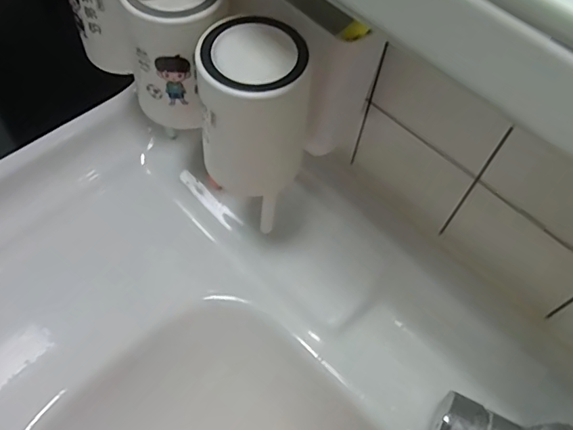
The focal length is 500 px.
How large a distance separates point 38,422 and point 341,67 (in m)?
0.393

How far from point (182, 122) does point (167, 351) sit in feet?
0.773

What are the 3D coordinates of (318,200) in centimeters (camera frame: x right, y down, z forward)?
(3.1, -1.4, 48.7)

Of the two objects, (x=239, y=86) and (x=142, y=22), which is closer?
(x=239, y=86)

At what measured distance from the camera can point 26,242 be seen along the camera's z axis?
482mm

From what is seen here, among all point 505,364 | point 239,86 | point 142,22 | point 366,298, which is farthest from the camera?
point 366,298

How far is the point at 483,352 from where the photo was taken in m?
0.450

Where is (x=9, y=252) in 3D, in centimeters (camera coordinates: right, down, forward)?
(-26.5, 3.6, 47.5)

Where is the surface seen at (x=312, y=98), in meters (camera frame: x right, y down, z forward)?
(0.017, -0.076, 0.329)

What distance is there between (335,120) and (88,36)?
0.201 meters

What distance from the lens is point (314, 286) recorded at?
0.502 metres

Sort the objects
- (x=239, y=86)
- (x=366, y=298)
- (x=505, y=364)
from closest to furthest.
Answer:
(x=239, y=86) < (x=505, y=364) < (x=366, y=298)

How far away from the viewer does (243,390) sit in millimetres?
511

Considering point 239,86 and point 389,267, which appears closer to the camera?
point 239,86

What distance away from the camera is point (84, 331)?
1.593ft

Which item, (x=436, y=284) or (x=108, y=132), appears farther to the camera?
(x=108, y=132)

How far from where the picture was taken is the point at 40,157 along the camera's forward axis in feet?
1.657

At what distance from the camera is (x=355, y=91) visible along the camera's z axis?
35.1 cm

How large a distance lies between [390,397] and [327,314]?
3.81 inches

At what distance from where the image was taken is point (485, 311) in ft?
1.475

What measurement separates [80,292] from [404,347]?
1.041 feet

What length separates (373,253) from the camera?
0.484 m

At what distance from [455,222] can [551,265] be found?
0.082 m
